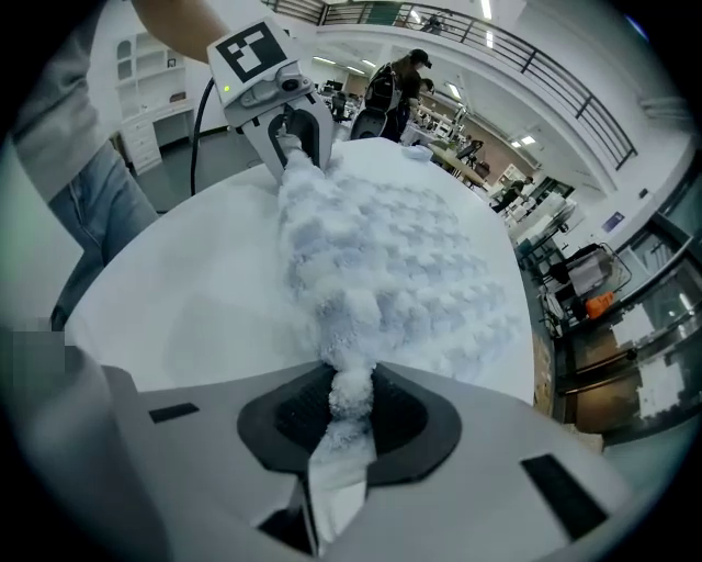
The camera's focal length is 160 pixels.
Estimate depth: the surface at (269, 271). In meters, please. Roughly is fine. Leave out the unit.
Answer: 0.14
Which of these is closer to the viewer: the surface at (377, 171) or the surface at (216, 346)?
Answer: surface at (216, 346)
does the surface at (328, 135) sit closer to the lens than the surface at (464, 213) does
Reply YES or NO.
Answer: YES.
